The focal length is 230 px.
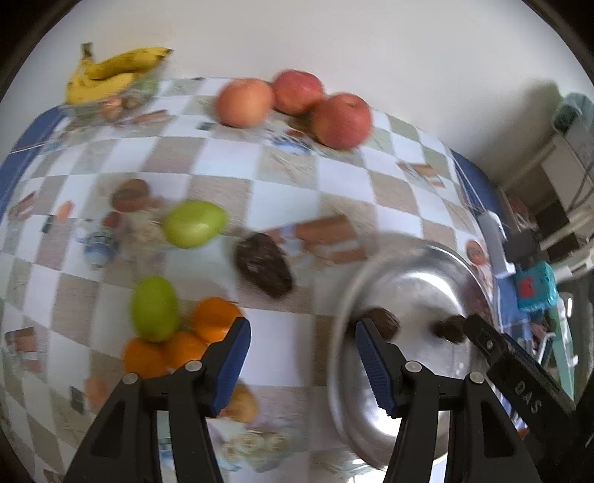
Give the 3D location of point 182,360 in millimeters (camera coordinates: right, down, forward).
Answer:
(-77, 63, 123)

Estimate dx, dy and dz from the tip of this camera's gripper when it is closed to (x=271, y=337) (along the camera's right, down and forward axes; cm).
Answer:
(-2.3, 2.5, 4.2)

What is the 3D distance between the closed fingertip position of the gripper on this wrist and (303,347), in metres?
0.057

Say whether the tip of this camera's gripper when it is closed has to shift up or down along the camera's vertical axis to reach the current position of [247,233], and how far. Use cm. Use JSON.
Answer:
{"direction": "up", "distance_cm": 5.9}

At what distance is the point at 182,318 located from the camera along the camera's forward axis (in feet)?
0.523

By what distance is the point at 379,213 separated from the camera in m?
0.234

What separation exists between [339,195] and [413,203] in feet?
0.342

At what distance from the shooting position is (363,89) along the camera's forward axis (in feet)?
1.021

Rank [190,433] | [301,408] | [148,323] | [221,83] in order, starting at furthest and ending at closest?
[221,83]
[301,408]
[148,323]
[190,433]

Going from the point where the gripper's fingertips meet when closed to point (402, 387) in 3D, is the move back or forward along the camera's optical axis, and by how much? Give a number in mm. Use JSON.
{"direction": "back", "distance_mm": 62}

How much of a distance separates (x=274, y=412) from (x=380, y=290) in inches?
5.60

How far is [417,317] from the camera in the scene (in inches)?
8.29

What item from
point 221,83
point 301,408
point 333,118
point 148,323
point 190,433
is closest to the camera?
point 190,433

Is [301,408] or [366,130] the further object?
[366,130]

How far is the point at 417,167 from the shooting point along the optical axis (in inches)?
12.27

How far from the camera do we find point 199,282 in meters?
0.174

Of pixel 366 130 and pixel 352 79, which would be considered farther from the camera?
pixel 352 79

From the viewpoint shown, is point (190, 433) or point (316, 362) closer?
point (190, 433)

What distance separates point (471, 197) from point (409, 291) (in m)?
0.291

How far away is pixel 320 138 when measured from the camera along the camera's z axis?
0.253 metres

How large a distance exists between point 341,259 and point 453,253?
0.437ft

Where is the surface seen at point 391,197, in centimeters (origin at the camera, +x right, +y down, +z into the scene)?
(10.8, -7.6, 24.9)

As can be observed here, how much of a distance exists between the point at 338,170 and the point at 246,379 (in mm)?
233

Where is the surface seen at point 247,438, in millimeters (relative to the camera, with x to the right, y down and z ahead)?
(-41, 138, 136)

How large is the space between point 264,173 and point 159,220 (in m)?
0.114

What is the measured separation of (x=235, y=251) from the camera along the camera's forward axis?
0.164 metres

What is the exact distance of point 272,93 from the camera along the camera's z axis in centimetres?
22.8
